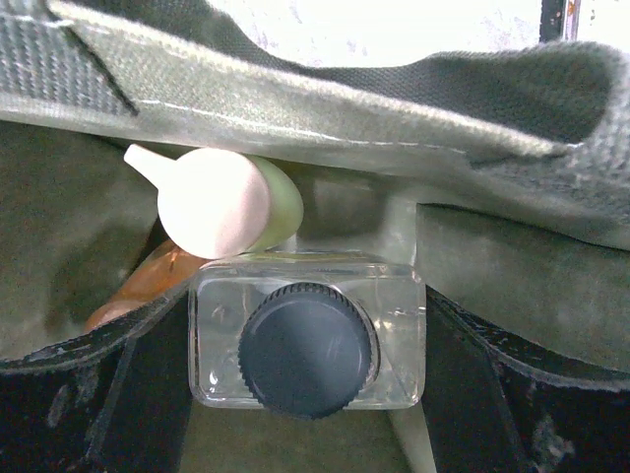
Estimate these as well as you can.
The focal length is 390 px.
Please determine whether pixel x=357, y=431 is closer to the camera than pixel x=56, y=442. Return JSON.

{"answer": false}

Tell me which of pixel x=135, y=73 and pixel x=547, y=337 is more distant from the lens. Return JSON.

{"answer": "pixel x=547, y=337"}

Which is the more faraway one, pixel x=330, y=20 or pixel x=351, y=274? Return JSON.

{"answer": "pixel x=330, y=20"}

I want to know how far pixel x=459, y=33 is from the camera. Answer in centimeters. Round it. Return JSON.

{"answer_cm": 33}

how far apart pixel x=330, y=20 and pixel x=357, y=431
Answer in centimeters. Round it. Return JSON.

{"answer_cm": 33}

